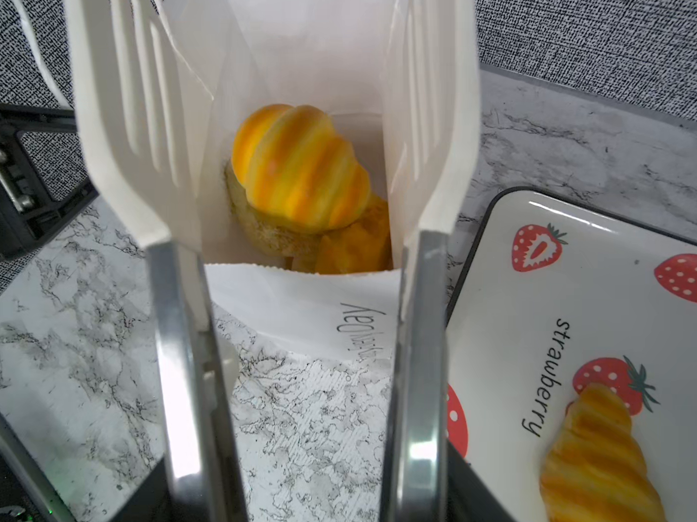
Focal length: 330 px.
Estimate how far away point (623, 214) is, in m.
0.370
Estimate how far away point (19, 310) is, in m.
0.450
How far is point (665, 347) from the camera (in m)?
0.310
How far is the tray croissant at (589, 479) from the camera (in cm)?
24.5
